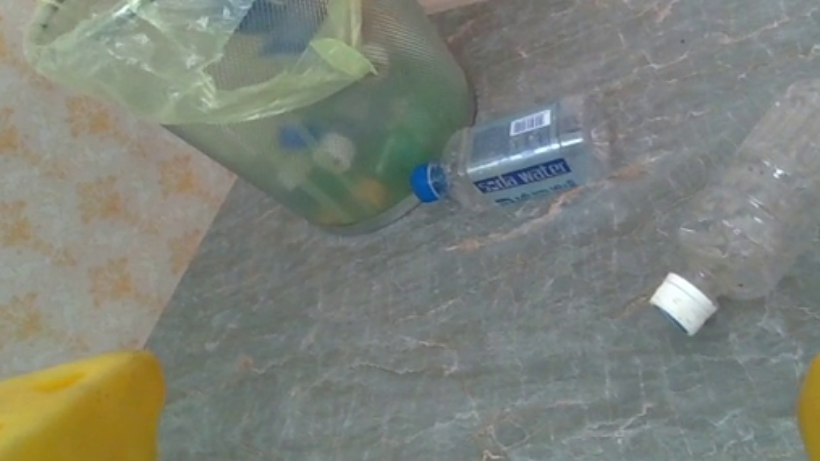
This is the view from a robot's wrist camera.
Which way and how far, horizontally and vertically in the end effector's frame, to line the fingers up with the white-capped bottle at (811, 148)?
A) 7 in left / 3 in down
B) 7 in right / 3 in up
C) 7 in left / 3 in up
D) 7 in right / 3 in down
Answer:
D
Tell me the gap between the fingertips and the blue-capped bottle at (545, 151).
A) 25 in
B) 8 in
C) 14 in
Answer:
C
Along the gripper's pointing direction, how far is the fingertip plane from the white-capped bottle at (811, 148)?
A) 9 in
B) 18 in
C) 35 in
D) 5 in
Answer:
A
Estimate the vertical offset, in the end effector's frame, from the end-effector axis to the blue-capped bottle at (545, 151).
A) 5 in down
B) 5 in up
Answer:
A
